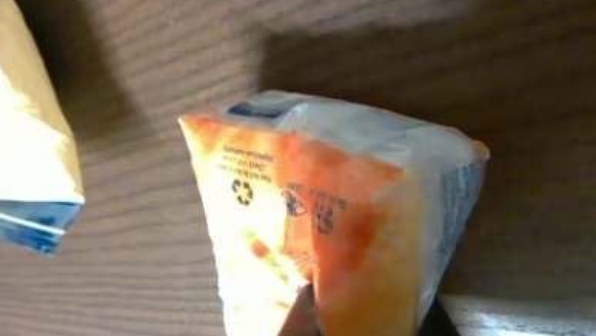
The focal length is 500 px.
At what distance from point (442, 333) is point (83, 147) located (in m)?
0.114

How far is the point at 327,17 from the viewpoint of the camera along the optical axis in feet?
0.301

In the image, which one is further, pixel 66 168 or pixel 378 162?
pixel 66 168

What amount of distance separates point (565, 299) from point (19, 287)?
0.187 m

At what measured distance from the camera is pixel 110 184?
0.146m

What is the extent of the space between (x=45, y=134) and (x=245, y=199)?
0.184 feet

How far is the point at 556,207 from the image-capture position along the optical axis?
80 millimetres

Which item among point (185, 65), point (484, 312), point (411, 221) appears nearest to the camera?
point (411, 221)

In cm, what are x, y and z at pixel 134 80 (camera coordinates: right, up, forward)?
(-3.9, 2.1, 12.6)

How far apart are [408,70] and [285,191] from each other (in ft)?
0.100

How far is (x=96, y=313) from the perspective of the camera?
0.568 feet

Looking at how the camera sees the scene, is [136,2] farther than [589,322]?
Yes

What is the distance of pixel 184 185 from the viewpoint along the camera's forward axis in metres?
0.129

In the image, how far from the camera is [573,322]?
3.33 inches

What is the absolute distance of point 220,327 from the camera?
0.139 metres

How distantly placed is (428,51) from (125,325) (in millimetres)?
132

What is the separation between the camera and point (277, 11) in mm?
97

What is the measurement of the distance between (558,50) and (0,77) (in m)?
0.111

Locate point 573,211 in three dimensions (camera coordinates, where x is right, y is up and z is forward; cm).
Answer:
(4.6, -0.7, 7.8)

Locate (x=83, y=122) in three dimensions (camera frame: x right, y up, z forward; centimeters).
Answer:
(-5.8, 1.3, 14.3)

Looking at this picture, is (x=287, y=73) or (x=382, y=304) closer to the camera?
(x=382, y=304)

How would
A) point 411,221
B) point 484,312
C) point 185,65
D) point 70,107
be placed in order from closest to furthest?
point 411,221, point 484,312, point 185,65, point 70,107

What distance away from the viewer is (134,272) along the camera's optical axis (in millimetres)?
153
